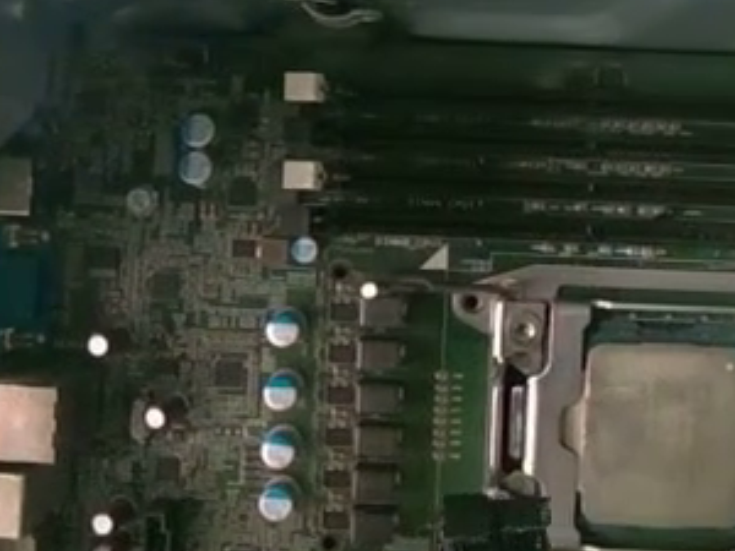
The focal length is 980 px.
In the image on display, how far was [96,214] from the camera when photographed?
0.242 meters

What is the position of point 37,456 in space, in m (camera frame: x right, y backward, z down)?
(-0.070, -0.219, 0.038)

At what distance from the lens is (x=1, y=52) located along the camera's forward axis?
17.4 cm

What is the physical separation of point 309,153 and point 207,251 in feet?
0.125

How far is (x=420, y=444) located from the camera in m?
0.242

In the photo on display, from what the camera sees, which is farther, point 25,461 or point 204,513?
point 204,513

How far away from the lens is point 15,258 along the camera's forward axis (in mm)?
237

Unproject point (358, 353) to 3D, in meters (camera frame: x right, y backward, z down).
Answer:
(-0.002, -0.235, 0.018)

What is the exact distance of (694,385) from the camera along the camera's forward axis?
227mm

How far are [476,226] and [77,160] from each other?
9.9 centimetres

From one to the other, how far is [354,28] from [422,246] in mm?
55

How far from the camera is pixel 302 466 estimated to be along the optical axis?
0.244m

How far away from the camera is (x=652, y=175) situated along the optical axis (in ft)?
0.754

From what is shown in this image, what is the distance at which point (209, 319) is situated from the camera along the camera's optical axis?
0.243 m

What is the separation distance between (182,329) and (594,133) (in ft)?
0.363

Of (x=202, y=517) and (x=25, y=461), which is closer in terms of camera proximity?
(x=25, y=461)

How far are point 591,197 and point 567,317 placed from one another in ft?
0.097

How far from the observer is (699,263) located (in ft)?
0.762

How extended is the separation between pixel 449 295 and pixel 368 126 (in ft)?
0.149

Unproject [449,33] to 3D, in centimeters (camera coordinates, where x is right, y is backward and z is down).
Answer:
(2.0, -22.7, -5.8)
